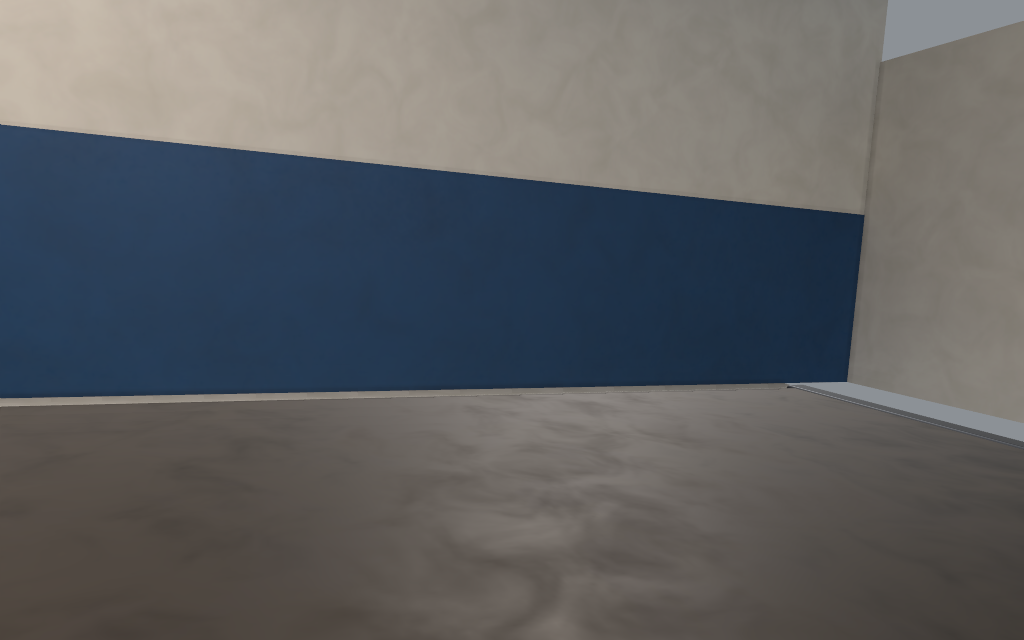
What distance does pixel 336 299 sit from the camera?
15.022 feet

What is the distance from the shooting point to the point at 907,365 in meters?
5.805

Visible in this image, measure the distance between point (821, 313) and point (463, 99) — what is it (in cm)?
385.4

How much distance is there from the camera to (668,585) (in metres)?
0.303

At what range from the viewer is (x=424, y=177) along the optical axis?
470.7 cm

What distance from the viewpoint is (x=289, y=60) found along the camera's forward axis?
4.318 metres

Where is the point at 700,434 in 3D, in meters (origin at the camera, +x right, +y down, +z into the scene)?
(0.166, 0.101, 0.583)

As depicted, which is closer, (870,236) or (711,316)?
(711,316)

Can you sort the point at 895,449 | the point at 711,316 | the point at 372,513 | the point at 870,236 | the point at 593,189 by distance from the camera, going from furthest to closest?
1. the point at 870,236
2. the point at 711,316
3. the point at 593,189
4. the point at 895,449
5. the point at 372,513

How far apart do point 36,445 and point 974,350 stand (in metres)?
6.269

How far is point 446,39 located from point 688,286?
275.9cm

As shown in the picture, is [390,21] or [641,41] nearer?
[390,21]

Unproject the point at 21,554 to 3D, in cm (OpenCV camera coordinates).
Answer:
(-22.0, 10.5, 29.7)

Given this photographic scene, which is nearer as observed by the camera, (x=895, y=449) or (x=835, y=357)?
(x=895, y=449)

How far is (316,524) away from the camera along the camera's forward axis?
13.68 inches

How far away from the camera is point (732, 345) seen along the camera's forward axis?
230.26 inches

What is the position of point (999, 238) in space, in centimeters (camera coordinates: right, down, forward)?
(376.4, -62.9, 510.8)

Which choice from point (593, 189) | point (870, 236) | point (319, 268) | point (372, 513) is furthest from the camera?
point (870, 236)

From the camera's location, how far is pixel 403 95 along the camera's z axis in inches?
181.23

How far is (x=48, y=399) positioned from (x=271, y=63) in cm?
248.6

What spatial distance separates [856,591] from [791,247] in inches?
243.44

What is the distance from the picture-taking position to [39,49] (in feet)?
12.577

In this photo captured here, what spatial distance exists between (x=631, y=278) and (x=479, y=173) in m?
1.523
